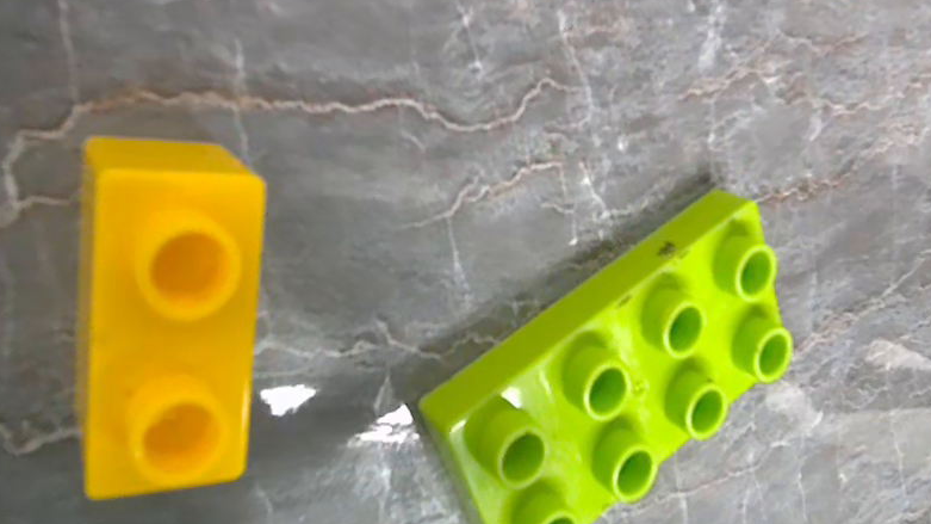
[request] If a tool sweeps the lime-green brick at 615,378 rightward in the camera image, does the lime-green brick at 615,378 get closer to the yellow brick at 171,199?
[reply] no
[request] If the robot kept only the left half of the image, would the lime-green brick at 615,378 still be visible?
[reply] no
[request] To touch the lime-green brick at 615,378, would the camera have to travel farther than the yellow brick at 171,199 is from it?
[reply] yes
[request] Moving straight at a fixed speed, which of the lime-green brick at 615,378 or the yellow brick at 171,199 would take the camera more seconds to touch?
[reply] the lime-green brick
